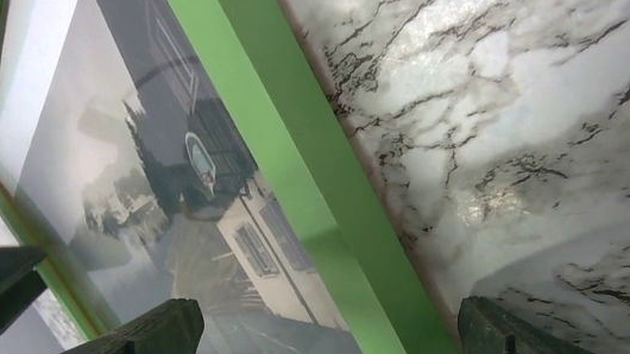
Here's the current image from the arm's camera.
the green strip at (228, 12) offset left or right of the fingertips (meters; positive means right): -0.026
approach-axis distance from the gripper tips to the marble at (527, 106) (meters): 0.015
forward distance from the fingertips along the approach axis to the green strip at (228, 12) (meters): 0.049
